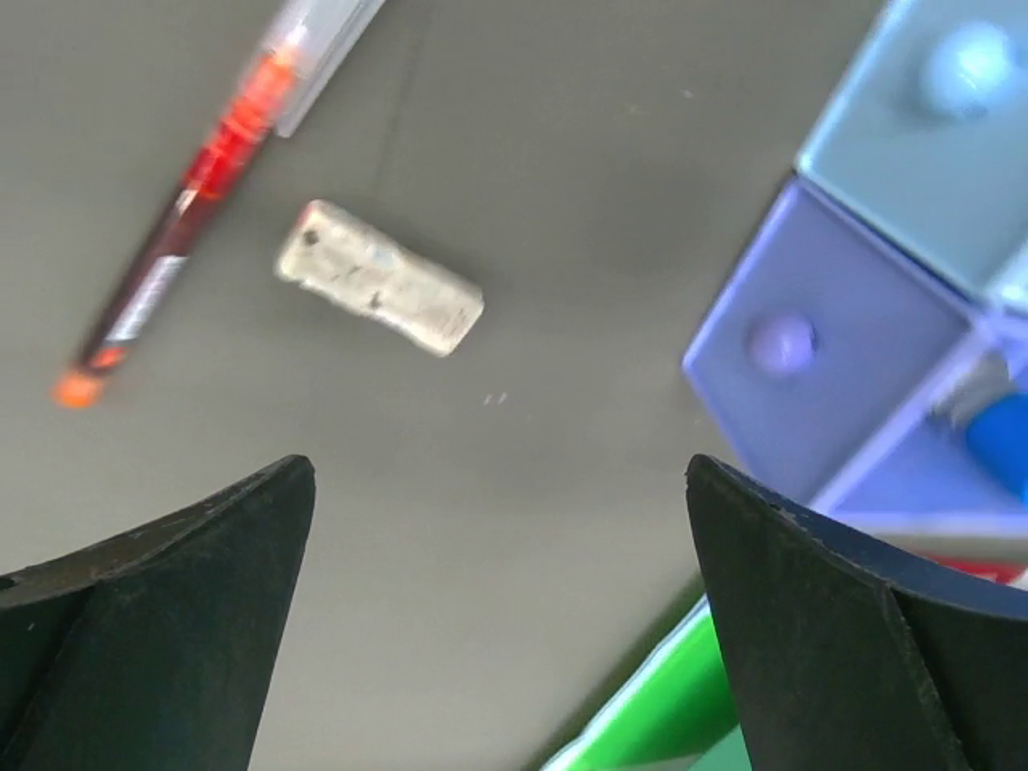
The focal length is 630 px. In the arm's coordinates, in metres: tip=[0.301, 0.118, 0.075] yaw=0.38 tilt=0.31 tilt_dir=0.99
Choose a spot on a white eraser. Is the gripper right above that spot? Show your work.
White eraser: at (379, 299)
Where the gripper would land: (456, 352)
Error right in the image ≈ -0.020 m
Error up in the image ≈ 0.021 m
Image right, in the arm's axes = (cos(yaw), sin(yaw)) = (cos(0.38), sin(0.38)) = (0.929, 0.371)
Image up, in the arm's axes = (-sin(yaw), cos(yaw)) = (-0.371, 0.929)
Move = error right × image right + error up × image up = -0.020 × (0.929, 0.371) + 0.021 × (-0.371, 0.929) = (-0.026, 0.012) m
Goal = tip + move = (0.301, 0.118) + (-0.026, 0.012) = (0.275, 0.130) m
Distance to move = √((-0.026)² + 0.012²) = 0.029 m
Lined up (within 0.02 m)? 0.029 ≥ 0.02, so no
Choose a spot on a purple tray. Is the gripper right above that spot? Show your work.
Purple tray: at (852, 354)
Where the gripper would land: (456, 352)
Error right in the image ≈ 0.096 m
Error up in the image ≈ 0.016 m
Image right, in the arm's axes = (cos(yaw), sin(yaw)) = (cos(0.38), sin(0.38)) = (0.929, 0.371)
Image up, in the arm's axes = (-sin(yaw), cos(yaw)) = (-0.371, 0.929)
Move = error right × image right + error up × image up = 0.096 × (0.929, 0.371) + 0.016 × (-0.371, 0.929) = (0.083, 0.050) m
Goal = tip + move = (0.301, 0.118) + (0.083, 0.050) = (0.384, 0.168) m
Distance to move = √(0.083² + 0.050²) = 0.097 m
Lined up (within 0.02 m)? 0.097 ≥ 0.02, so no
